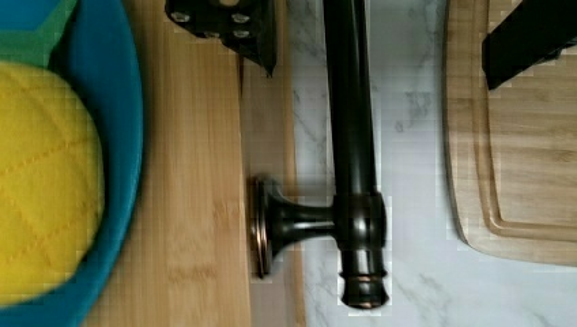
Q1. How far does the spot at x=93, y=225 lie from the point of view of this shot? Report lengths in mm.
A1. 157 millimeters

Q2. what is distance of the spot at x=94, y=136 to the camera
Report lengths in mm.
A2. 164 millimeters

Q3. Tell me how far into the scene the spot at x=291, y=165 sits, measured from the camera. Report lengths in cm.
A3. 29.2 centimeters

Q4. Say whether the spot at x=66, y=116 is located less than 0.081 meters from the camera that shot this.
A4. No

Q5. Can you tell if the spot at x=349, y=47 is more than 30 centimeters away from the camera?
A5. No

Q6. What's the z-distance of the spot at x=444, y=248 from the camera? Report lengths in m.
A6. 0.285 meters

